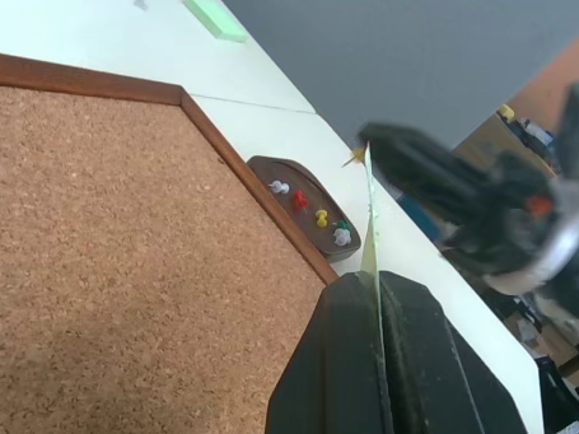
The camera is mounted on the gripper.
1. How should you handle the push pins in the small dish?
Grip each one by its plastic head and keep the sharp point away from people.
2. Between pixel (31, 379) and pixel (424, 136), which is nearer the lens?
Pixel (31, 379)
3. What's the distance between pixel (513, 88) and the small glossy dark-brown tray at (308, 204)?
Roughly 417 mm
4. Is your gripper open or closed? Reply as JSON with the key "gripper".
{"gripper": "closed"}
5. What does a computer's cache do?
It keeps recently or frequently used data close at hand so it can be accessed faster.
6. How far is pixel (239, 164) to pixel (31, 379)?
Roughly 202 mm
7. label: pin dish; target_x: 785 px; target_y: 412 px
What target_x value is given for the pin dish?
The target_x given for the pin dish is 785 px.
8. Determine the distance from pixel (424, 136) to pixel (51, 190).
Roughly 179 mm
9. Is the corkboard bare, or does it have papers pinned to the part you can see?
Bare
